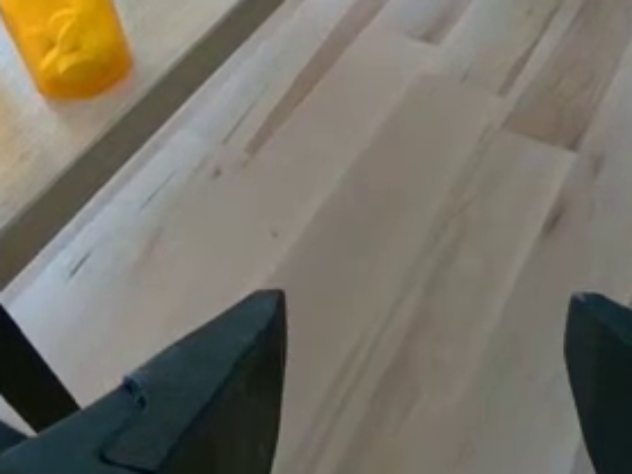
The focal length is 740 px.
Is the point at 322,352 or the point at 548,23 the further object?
the point at 548,23

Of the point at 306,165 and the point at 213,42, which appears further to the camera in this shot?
the point at 306,165

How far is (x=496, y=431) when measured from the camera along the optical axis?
0.262 metres

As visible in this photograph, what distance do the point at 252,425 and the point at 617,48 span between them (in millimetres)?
362

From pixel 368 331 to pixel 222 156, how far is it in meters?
0.120

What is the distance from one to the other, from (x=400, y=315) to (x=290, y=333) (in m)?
0.044

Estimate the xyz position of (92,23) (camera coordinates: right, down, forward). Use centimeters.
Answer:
(-4.8, -4.6, 16.1)

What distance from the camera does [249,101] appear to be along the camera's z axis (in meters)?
0.381

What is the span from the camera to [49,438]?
6.6 centimetres

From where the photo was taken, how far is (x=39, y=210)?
151mm

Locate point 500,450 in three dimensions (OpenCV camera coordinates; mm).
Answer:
(65, 75, 258)

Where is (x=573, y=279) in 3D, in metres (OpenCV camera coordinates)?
(0.106, 0.017, 0.297)

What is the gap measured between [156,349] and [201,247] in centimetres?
5.1

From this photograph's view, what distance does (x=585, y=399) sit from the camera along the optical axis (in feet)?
0.319

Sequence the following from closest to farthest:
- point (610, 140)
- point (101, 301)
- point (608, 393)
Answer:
point (608, 393), point (101, 301), point (610, 140)

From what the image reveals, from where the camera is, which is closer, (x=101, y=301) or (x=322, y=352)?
(x=322, y=352)

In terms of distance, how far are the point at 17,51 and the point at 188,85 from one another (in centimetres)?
4.2

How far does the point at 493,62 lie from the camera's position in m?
0.382

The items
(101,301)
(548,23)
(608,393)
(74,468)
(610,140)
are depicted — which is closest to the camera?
(74,468)

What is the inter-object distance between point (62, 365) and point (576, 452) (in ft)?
0.639

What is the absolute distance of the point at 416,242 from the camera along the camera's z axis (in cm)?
31.7

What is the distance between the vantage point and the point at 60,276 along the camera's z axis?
32.4 centimetres

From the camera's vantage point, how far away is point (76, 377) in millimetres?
293
